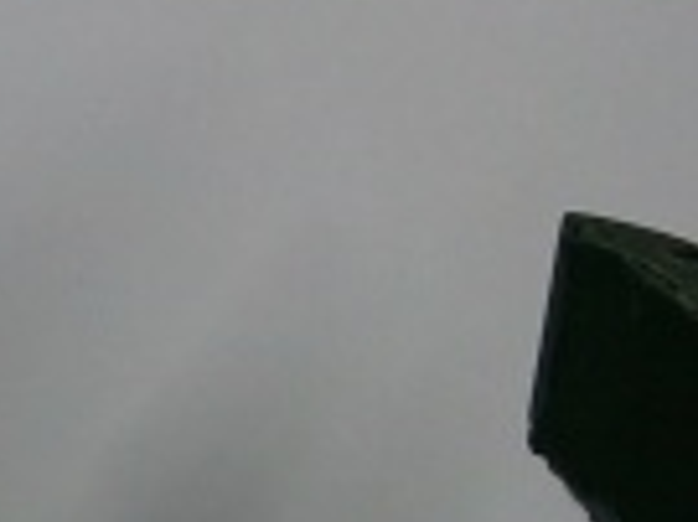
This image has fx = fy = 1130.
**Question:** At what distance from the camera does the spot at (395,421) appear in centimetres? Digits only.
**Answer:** 19.6

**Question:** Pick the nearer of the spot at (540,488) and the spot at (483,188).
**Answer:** spot at (540,488)

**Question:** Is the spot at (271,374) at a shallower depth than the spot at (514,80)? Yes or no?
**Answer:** yes

